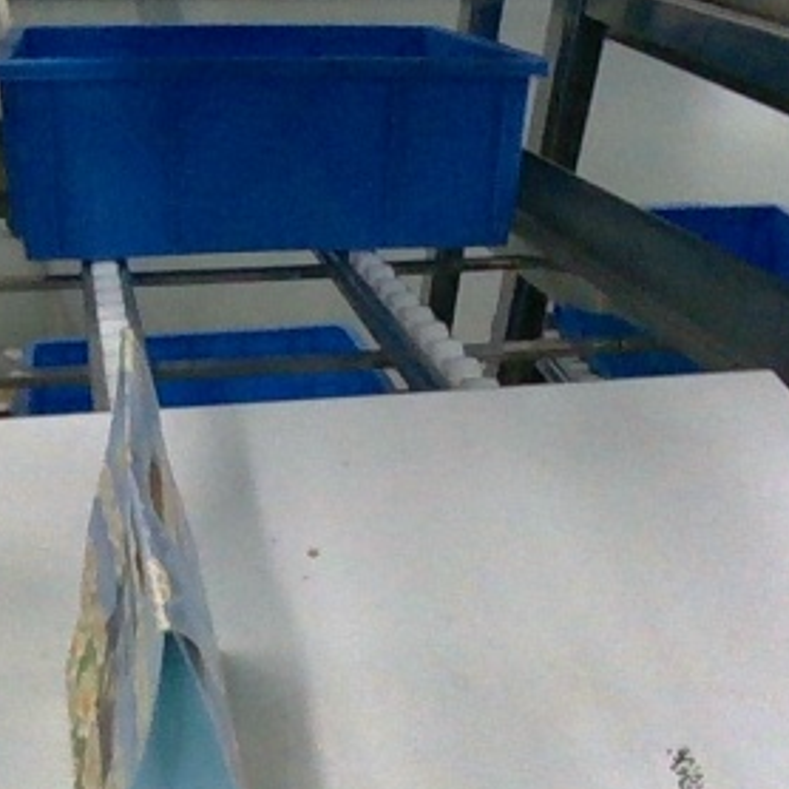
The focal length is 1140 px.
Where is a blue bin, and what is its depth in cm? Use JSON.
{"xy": [370, 149], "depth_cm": 98.5}
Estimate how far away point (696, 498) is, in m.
0.540
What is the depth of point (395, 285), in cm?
93.0
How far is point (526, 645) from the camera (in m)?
0.456
